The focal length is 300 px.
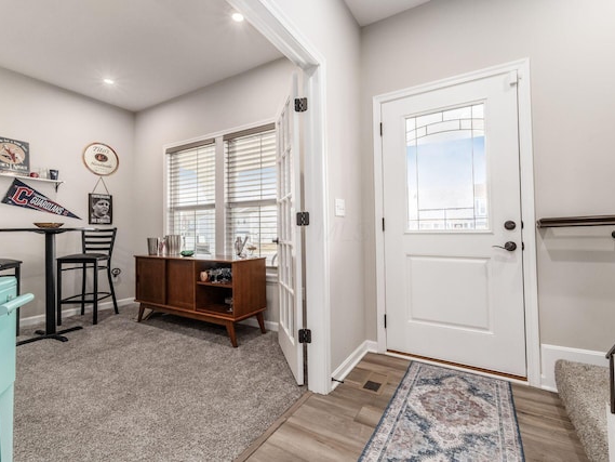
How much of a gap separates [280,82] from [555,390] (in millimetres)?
3261

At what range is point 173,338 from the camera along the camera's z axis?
2776 mm

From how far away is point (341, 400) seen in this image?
175 cm

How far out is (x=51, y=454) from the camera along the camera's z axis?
130 cm

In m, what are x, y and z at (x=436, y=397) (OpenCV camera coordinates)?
(0.75, 0.98, 1.76)

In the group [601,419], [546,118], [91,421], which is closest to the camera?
[601,419]

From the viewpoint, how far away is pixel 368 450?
53.2 inches

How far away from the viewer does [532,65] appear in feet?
6.31

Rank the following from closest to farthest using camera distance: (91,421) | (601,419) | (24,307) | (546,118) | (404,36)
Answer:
1. (601,419)
2. (91,421)
3. (546,118)
4. (404,36)
5. (24,307)

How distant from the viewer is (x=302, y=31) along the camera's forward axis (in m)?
1.69

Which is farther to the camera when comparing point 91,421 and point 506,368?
point 506,368

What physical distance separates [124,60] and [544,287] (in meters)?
4.04

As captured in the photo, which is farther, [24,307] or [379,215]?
[24,307]

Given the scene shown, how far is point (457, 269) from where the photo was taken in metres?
2.14

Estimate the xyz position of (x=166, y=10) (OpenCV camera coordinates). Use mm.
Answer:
(-1103, -1727, 2295)

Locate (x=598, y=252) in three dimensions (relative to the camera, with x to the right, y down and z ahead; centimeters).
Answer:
(169, 13, 177)

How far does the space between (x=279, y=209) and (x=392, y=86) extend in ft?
4.35

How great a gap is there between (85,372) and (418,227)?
2.64 meters

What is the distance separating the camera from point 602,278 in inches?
69.3

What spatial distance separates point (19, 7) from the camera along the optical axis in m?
2.21

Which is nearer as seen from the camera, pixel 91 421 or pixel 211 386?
pixel 91 421

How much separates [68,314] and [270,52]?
12.4ft

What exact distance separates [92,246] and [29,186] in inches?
35.4
